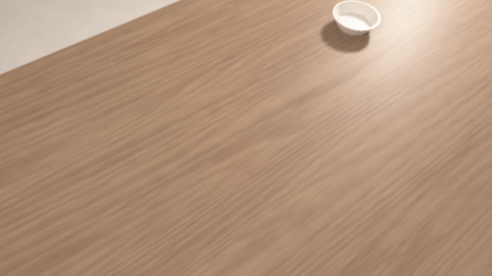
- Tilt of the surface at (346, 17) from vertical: 89°
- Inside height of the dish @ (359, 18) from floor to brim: 14mm
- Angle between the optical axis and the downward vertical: 35°
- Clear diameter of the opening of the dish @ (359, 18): 60mm
